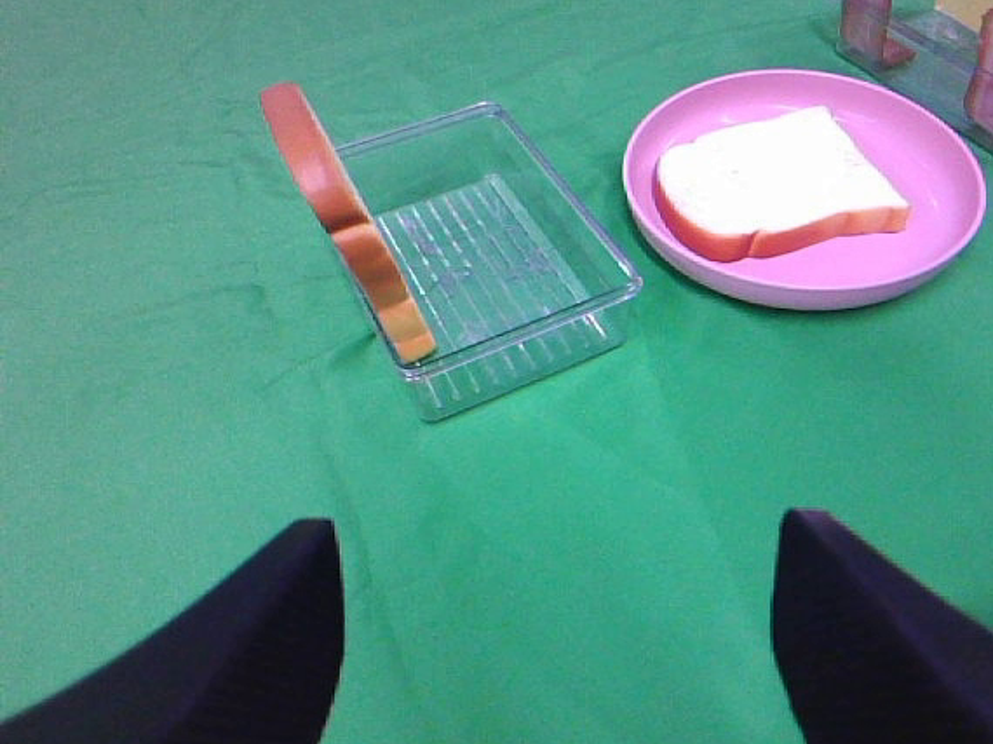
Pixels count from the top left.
**If this photo were flipped top-to-bottom, on which side would the plate located at x=845, y=272 appear, left or right?**
right

**If the left and right halves of the photo were swapped, would the plate located at x=845, y=272 end up in the left half?**
yes

